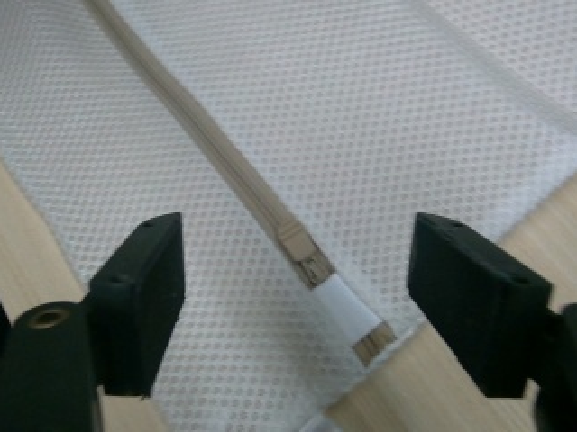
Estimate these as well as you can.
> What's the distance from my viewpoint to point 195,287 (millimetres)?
156
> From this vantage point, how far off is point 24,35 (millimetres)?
190
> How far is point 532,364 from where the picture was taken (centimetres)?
7.1
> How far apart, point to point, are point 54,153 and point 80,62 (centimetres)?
4.8
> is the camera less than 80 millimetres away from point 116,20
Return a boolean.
false
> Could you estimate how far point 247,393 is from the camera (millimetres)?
146
